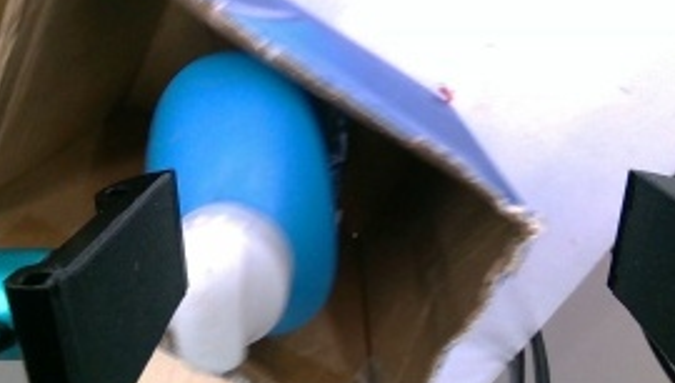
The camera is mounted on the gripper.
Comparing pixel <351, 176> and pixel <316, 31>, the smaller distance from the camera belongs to pixel <316, 31>.
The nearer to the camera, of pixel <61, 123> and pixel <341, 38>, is pixel <61, 123>.
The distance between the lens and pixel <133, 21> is 0.244 meters.
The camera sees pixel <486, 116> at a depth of 0.309 meters.
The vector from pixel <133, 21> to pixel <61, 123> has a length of 0.063 meters.
